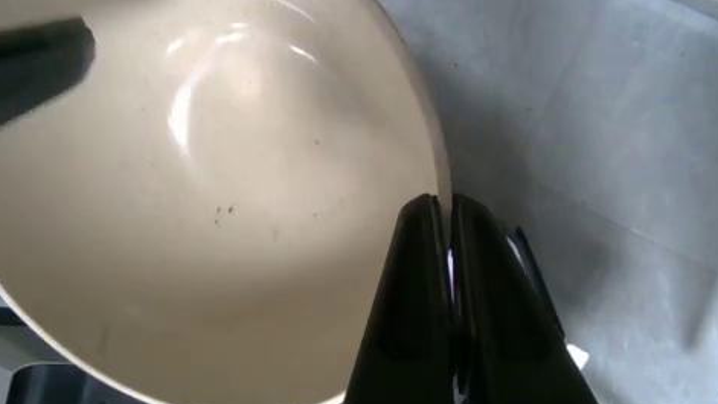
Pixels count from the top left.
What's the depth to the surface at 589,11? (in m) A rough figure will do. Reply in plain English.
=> Roughly 0.59 m from the viewpoint.
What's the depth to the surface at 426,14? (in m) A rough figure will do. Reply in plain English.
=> Estimated at 0.66 m.
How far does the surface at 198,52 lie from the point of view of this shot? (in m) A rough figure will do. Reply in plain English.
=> 0.19 m from the camera.
